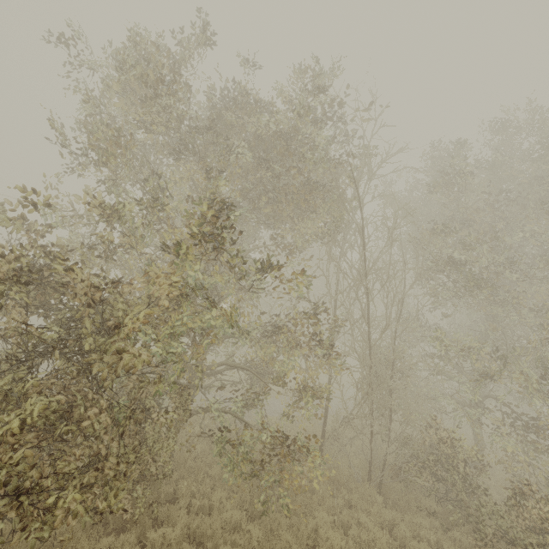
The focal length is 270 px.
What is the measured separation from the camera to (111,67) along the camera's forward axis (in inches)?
284

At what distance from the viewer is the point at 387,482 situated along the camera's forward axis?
29.2ft

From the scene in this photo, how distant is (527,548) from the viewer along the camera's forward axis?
6578 mm

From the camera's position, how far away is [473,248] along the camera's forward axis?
9.11m

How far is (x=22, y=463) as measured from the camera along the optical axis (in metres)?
3.71

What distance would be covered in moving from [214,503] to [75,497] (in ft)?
13.8

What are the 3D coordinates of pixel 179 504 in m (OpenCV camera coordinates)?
(-2.38, 5.77, 6.88)

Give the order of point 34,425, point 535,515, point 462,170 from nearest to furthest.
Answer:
point 34,425 < point 535,515 < point 462,170

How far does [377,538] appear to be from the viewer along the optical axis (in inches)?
263

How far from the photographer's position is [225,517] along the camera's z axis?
21.6 feet

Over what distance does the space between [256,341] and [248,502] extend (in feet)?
13.6

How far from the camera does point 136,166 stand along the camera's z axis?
7277 millimetres

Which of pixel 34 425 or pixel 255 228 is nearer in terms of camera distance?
pixel 34 425

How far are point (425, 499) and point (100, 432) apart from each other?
9851 millimetres

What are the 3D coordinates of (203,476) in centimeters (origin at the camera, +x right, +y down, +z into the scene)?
(-217, 619, 841)

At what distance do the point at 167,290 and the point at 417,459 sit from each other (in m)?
10.4

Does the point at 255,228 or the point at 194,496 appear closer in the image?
the point at 194,496

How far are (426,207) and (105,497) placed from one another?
16.3 metres

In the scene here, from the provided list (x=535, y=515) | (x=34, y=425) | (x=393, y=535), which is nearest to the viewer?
(x=34, y=425)

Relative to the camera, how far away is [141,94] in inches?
294

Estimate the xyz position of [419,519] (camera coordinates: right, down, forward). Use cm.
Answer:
(418, 708, 794)

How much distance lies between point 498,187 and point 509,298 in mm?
5859

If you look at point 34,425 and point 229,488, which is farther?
point 229,488
